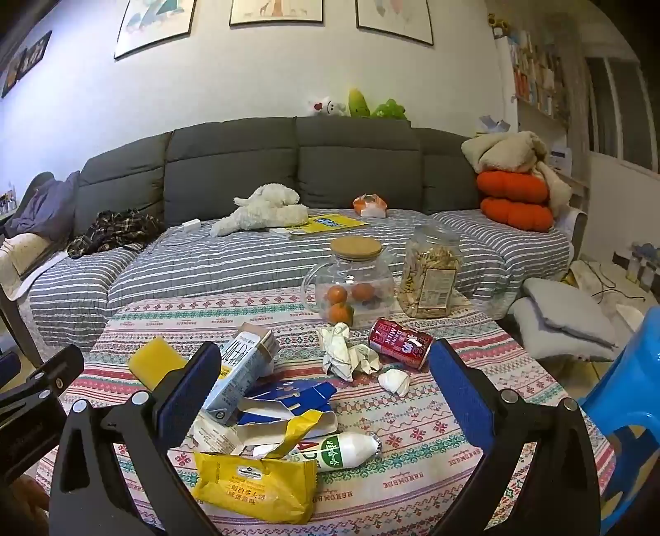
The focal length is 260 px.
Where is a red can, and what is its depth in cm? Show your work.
Pixel: (398, 344)
Edges: (393, 358), (405, 327)
Size in pixels = √((405 - 393)² + (358 - 327)²) = 33 px
True size ≈ 4.3 cm
Depth = focal length × true size / size in pixels = 260 × 4.3 / 33 = 33.9 cm
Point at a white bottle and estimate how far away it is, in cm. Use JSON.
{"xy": [342, 450], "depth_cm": 18.2}
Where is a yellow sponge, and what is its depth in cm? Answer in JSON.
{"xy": [154, 363], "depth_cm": 23.4}
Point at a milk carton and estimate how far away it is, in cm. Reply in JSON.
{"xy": [243, 363], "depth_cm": 24.6}
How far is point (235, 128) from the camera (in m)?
0.935
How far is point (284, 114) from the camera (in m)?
1.046
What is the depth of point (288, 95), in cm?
101.6
